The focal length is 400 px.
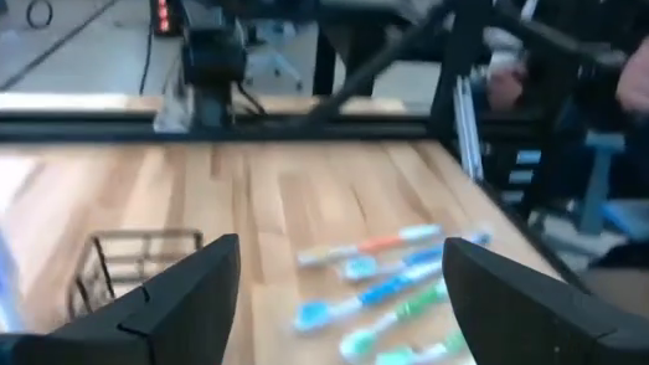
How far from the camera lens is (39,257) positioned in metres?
0.376

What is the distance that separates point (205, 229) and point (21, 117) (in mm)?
363

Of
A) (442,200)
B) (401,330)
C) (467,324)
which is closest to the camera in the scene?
(467,324)

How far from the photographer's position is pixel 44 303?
1.111 feet

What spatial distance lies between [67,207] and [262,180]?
229 millimetres

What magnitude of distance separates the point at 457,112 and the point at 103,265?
0.525 metres

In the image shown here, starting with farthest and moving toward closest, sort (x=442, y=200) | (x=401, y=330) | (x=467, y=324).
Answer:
(x=442, y=200), (x=401, y=330), (x=467, y=324)

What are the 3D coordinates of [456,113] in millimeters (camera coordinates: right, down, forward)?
(208, -109, 647)

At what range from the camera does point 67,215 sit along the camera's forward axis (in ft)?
1.401

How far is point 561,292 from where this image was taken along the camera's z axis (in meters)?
0.074

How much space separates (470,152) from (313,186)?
0.825 ft

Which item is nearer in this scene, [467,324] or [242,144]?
[467,324]

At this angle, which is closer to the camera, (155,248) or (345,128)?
(155,248)

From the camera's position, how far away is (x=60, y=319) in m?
0.329

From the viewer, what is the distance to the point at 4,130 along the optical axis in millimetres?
522

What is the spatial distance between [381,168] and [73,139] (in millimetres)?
439

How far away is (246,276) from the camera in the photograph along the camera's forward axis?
39.3 centimetres

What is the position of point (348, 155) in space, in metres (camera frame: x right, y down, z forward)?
(0.035, -0.041, 0.619)

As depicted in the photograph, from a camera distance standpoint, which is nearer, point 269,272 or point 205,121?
point 269,272

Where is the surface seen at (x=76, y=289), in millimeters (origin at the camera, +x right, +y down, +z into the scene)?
(-225, 97, 352)

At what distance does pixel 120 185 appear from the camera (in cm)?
48.3

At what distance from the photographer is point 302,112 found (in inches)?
26.41

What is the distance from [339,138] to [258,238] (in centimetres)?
26.3
